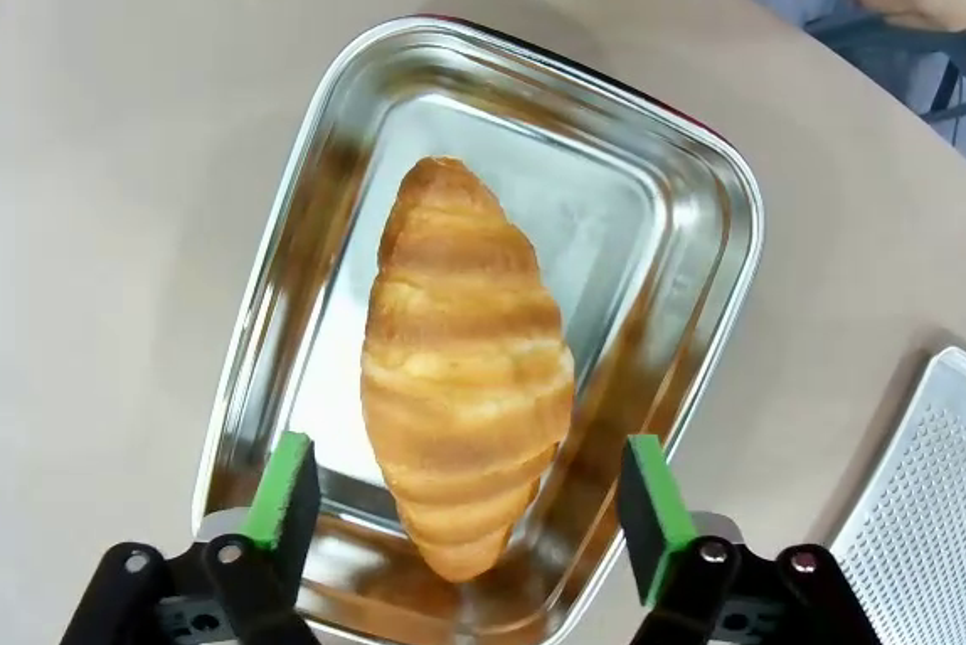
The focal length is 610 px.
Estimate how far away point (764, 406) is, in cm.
22.7
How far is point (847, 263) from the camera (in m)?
0.22
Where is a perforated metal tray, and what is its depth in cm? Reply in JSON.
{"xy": [923, 544], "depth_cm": 25.1}
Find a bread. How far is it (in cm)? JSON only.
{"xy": [467, 364], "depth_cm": 17.0}
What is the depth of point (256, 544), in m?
0.09
